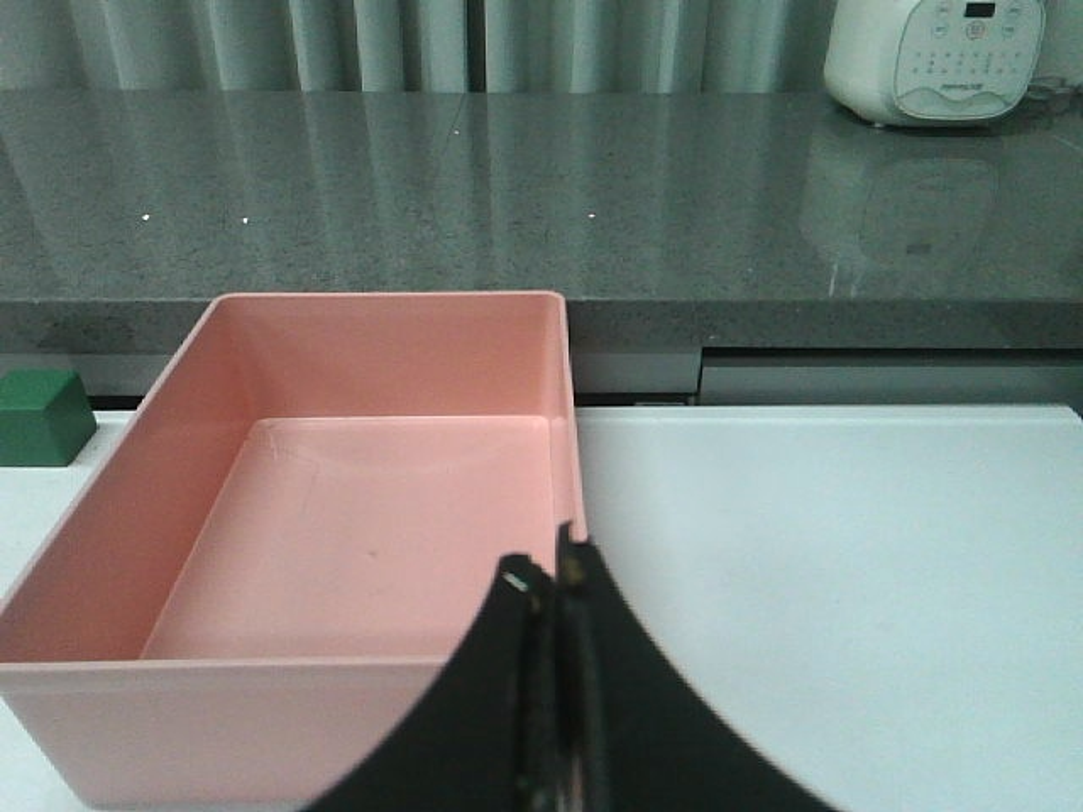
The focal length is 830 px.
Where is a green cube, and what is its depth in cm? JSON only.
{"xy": [46, 418], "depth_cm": 55.6}
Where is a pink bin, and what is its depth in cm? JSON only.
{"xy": [268, 570], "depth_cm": 48.8}
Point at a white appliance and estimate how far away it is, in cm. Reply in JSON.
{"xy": [919, 63], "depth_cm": 87.4}
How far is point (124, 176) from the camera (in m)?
0.804
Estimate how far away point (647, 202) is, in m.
0.760
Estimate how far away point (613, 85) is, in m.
1.138
